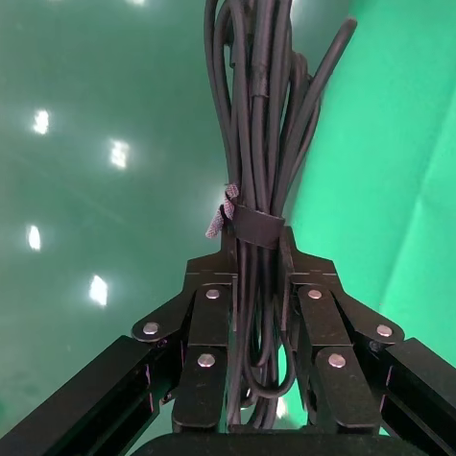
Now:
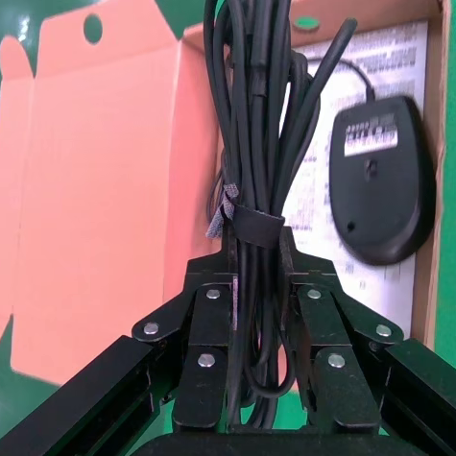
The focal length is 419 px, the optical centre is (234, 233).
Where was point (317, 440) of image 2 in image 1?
on the gripper
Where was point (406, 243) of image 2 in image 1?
out of view
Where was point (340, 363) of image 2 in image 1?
on the gripper
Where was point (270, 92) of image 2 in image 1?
moved
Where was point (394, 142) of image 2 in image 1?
out of view
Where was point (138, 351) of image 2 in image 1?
on the gripper
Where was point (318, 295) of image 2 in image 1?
on the gripper
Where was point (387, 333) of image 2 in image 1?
on the gripper
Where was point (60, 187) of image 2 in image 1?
out of view
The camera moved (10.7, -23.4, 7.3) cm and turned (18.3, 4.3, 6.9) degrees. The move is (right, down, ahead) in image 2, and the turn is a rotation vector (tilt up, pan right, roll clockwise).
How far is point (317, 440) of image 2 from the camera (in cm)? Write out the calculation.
Match in image 1: it moves with the camera, so can't triangulate
Estimated depth ≈ 6.8 cm
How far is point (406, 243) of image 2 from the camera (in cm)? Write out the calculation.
Match in image 1: out of view, so can't triangulate
Estimated depth ≈ 21.8 cm
